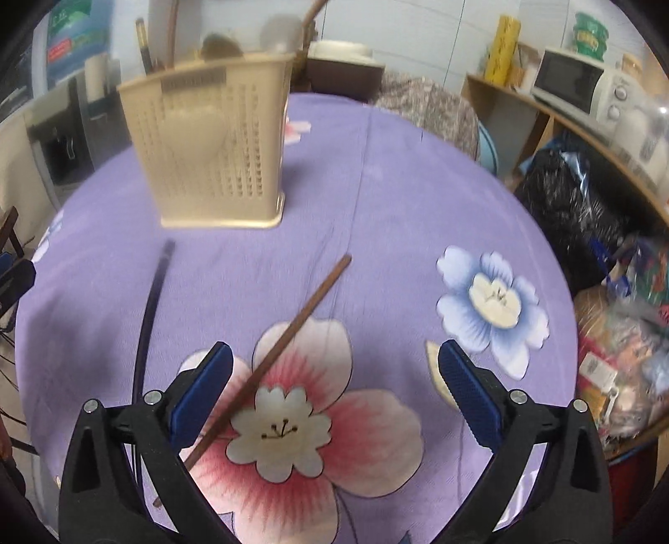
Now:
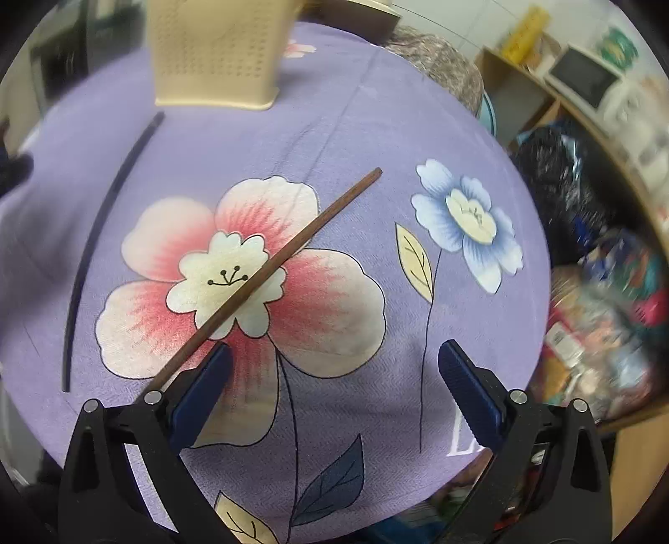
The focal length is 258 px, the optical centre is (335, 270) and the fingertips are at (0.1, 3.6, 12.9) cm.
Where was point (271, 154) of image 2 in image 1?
[293, 287]
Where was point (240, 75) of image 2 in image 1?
[242, 194]
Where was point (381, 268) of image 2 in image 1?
[415, 394]
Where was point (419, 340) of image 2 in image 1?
[455, 449]
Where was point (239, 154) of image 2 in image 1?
[261, 292]
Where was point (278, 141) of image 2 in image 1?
[296, 269]
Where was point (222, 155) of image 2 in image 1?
[244, 294]
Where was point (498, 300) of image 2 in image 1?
[527, 382]
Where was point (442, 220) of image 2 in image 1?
[468, 319]
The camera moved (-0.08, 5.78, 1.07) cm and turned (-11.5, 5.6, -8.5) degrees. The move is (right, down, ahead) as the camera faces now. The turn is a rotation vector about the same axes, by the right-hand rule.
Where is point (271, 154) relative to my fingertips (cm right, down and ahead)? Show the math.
In image 1: (293, 287)
Lens distortion: too large to triangulate
Estimated depth ≈ 18.1 cm
Right of the camera ≈ -4.9 cm
Down from the camera ≈ -8.9 cm
Offset = (right, down, depth) − fingertips = (-4.9, -8.9, 18.1) − (0.1, 3.6, 12.9) = (-5.0, -12.5, 5.2) cm
Would closing now pinch that exact spot? no
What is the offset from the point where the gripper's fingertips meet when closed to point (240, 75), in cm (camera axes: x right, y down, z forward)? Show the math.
In image 1: (242, 194)
Lens distortion: too large to triangulate
Estimated depth ≈ 17.1 cm
Right of the camera ≈ -8.5 cm
Down from the camera ≈ -17.5 cm
Offset = (right, down, depth) − fingertips = (-8.5, -17.5, 17.1) − (0.1, 3.6, 12.9) = (-8.6, -21.1, 4.2) cm
Would closing now pinch that exact spot? no
